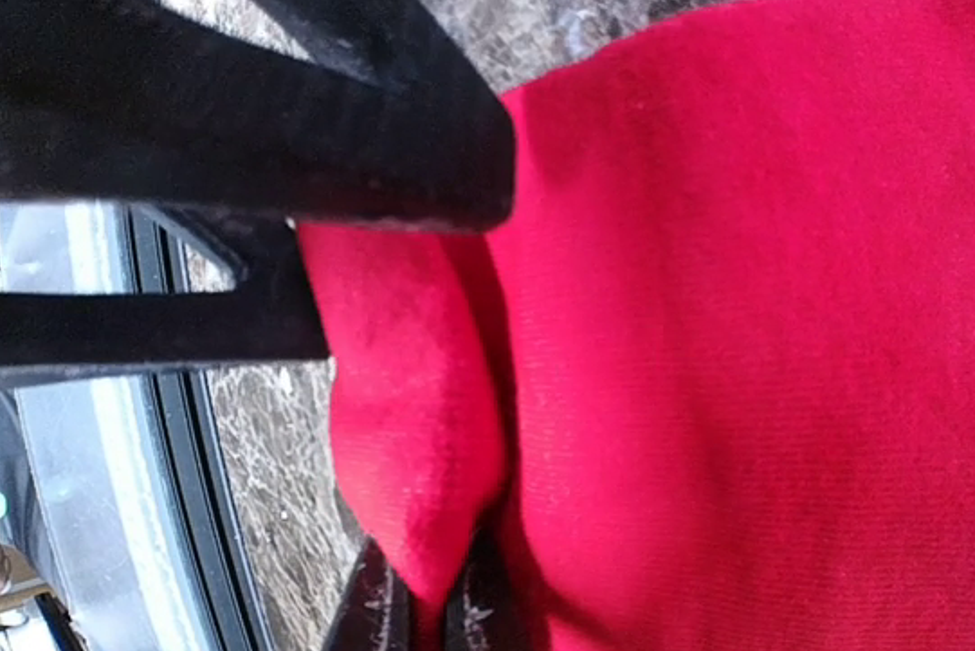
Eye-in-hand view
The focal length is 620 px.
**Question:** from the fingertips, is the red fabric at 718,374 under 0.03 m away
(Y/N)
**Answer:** N

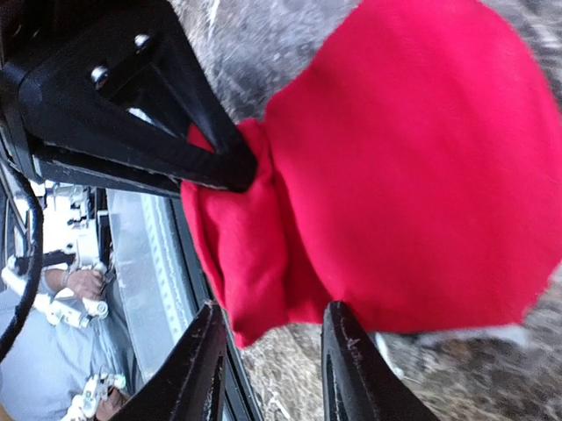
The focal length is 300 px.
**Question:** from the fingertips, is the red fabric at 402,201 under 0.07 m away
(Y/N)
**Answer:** Y

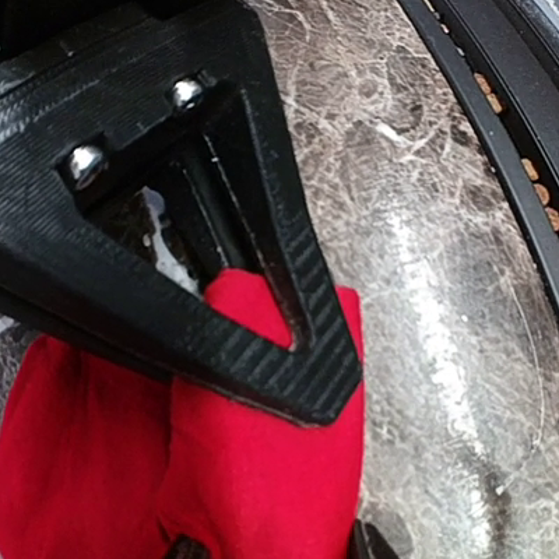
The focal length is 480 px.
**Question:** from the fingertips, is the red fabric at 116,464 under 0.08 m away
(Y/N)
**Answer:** Y

